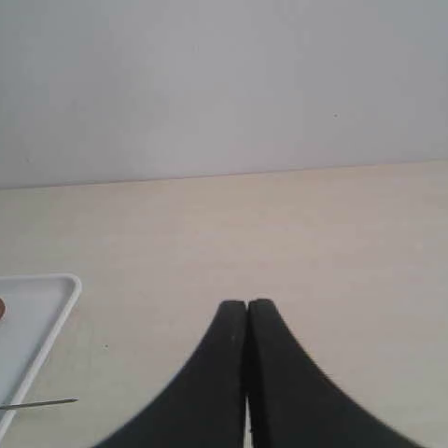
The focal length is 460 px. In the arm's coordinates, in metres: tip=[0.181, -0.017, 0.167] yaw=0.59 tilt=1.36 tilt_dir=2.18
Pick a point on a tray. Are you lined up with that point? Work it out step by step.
Tray: pixel (61, 308)
Spot straight below the gripper: below the image
Offset right in the image ~ -0.191 m
Offset up in the image ~ 0.243 m
Image right, in the arm's axes = (cos(yaw), sin(yaw)) = (cos(0.59), sin(0.59)) = (0.831, 0.556)
Image up, in the arm's axes = (-sin(yaw), cos(yaw)) = (-0.556, 0.831)
Move = offset right * image right + offset up * image up = -0.191 * (0.831, 0.556) + 0.243 * (-0.556, 0.831) = (-0.294, 0.096) m
Goal = tip + move = (0.181, -0.017) + (-0.294, 0.096) = (-0.113, 0.079) m
Length of the move = sqrt((-0.294)**2 + 0.096**2) = 0.309 m
Lined up (within 0.02 m)? 0.309 >= 0.02, so no
